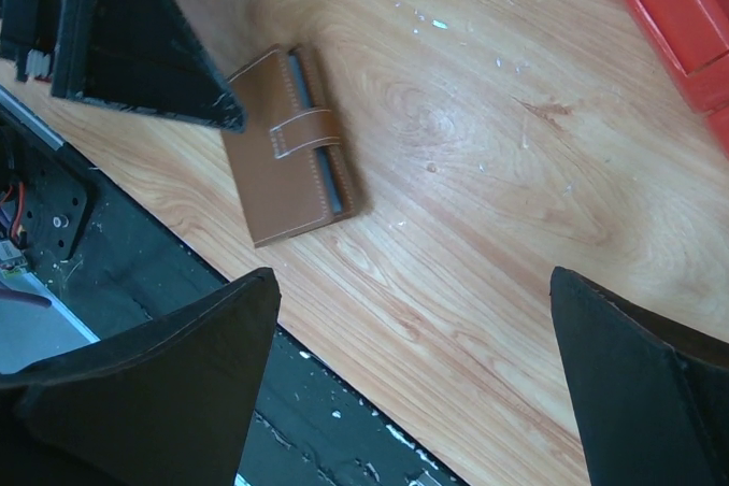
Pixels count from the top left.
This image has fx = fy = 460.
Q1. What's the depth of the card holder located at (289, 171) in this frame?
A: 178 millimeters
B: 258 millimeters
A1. B

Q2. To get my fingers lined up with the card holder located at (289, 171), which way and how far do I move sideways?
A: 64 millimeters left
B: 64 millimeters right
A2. A

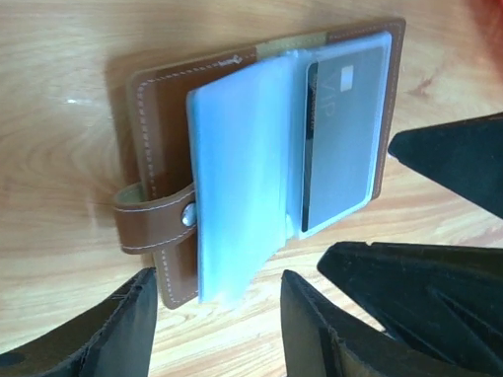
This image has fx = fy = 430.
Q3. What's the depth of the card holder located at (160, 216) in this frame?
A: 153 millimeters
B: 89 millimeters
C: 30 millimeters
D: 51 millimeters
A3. A

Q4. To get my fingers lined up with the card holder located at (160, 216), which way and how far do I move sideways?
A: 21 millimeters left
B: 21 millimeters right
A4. A

